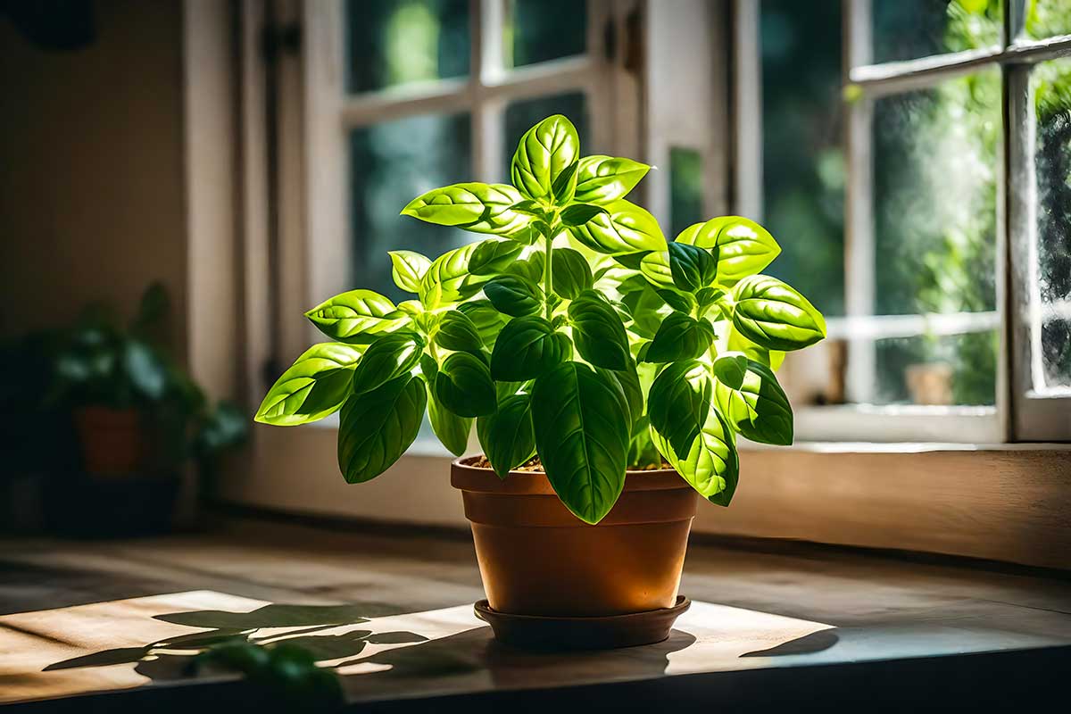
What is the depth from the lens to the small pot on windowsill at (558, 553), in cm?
175.3
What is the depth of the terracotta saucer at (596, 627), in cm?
175.5
